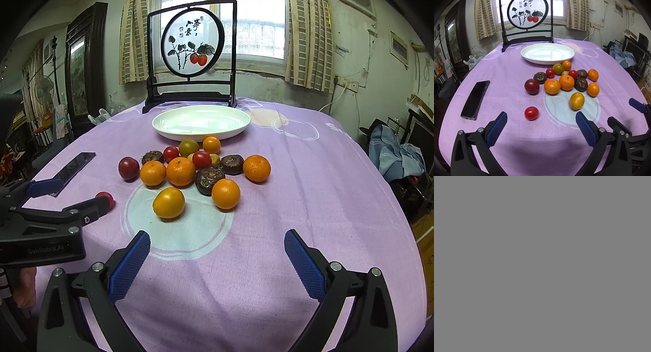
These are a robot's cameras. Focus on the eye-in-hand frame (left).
Give me the depth of the yellow-orange fruit near (168, 202). In inches, please. It's 7.4 in away.
What is the true 3D distance from the yellow-orange fruit near (168, 202) to point (174, 244) in inches? It comes to 1.9 in.
How much distance separates the camera from point (115, 193) in inches? Looks like 9.2 in.
Looking at this photo, would you say point (248, 74) is nearer to the camera than point (199, 217)? Reply YES or NO. NO
how much further is point (191, 97) than point (194, 72) from the cam
In inches, please. Roughly 3.1 in.
Would point (247, 139) be more than 8 in from the camera in this shot? Reply YES or NO. YES
Point (174, 244): less than 2.9 in from camera? Reply YES or NO. NO
